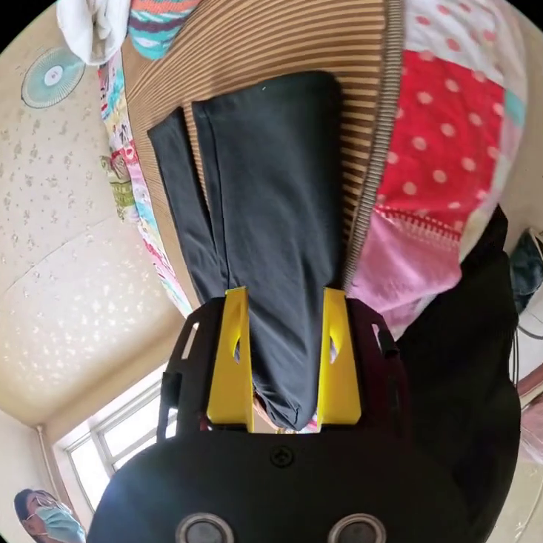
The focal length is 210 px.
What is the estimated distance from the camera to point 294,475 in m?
0.034

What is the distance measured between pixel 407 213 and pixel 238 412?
0.131 metres

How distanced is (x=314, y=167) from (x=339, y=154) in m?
0.019

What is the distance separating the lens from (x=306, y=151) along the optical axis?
4.98 inches

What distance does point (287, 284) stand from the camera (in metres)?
0.229

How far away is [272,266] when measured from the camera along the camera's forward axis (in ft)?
0.773

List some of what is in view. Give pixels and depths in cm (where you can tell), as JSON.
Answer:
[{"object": "colourful patchwork quilt", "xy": [445, 126]}, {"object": "masked person", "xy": [52, 526]}, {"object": "small fan", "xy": [48, 74]}, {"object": "mat", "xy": [281, 22]}, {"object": "pants", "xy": [273, 178], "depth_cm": 17.1}]

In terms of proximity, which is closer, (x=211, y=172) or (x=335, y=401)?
(x=335, y=401)

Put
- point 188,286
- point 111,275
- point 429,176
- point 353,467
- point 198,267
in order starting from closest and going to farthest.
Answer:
1. point 353,467
2. point 429,176
3. point 198,267
4. point 188,286
5. point 111,275

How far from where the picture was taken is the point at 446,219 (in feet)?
0.309

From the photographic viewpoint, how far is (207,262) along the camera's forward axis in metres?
0.422

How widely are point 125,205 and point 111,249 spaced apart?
15.41 inches

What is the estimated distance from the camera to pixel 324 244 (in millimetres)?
156

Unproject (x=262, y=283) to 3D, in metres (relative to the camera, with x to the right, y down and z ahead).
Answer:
(-0.012, 0.015, 0.270)

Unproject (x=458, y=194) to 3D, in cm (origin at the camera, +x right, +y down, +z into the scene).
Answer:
(10.2, -4.7, 8.2)

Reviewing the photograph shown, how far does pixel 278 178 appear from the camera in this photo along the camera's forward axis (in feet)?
0.545

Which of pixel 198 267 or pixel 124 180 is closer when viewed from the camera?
pixel 198 267

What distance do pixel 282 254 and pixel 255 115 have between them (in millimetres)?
131
